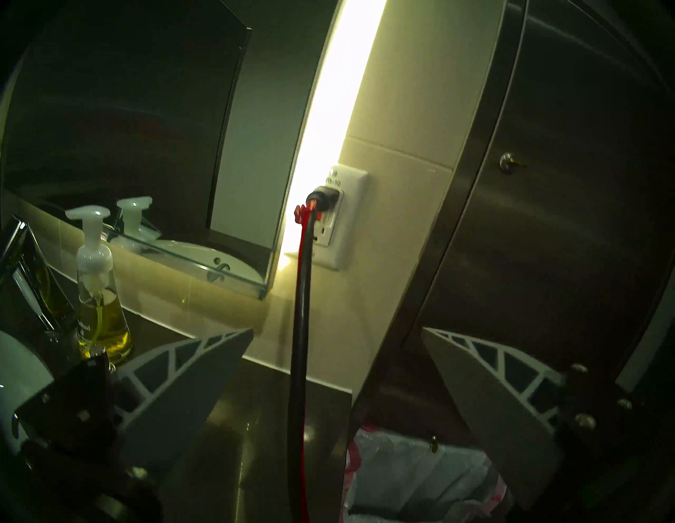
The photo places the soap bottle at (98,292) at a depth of 26.4 centimetres.
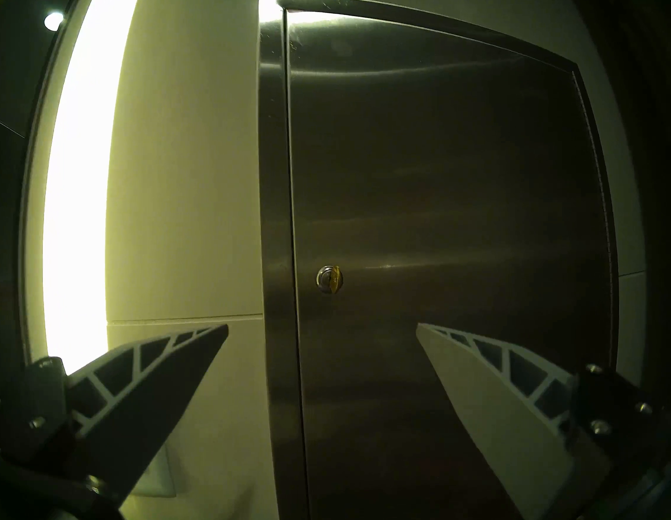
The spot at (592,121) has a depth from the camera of 31.9 centimetres.
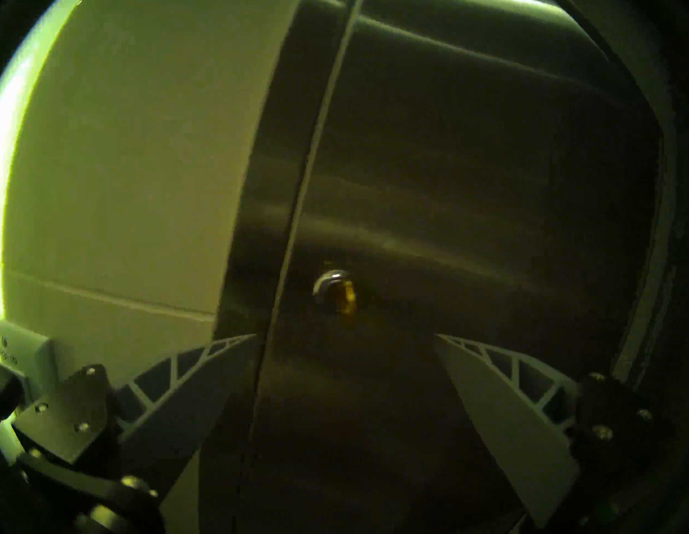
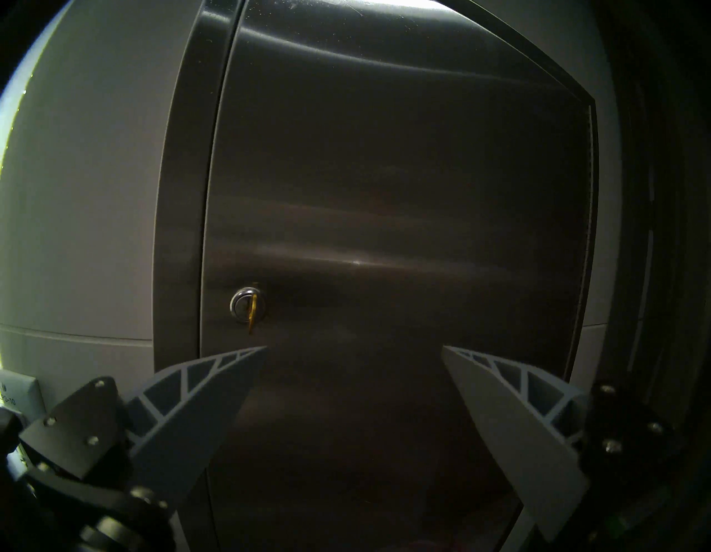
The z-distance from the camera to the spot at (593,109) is 27.3 centimetres.
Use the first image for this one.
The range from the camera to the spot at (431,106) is 24.8 centimetres.
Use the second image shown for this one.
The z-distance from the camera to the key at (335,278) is 23.0 centimetres.
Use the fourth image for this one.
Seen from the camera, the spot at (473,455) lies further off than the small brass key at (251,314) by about 9.6 centimetres.
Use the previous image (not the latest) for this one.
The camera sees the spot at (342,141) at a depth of 11.7 centimetres.
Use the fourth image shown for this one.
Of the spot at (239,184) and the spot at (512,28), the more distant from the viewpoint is the spot at (512,28).
